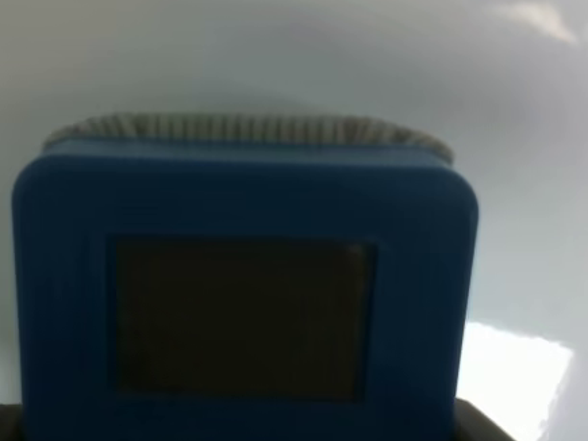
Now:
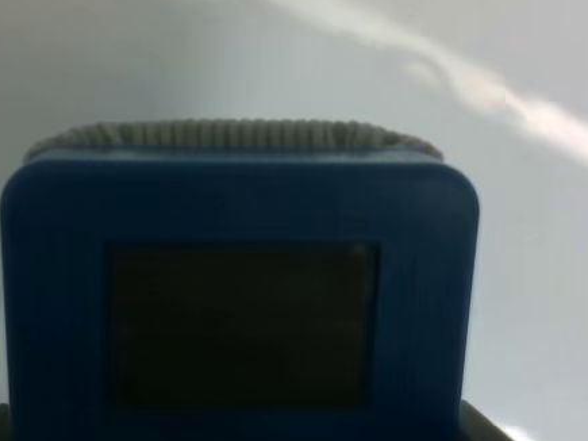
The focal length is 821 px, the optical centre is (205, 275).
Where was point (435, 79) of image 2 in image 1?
out of view
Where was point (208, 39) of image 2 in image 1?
out of view
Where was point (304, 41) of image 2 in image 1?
out of view
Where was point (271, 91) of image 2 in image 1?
out of view
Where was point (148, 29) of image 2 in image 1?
out of view
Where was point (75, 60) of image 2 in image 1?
out of view
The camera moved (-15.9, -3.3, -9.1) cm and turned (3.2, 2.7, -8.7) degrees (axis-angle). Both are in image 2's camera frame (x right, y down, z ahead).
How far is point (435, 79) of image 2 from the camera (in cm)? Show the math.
In image 1: out of view, so can't triangulate
Estimated depth ≈ 23.9 cm
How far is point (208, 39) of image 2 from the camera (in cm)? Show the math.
In image 1: out of view, so can't triangulate
Estimated depth ≈ 23.7 cm
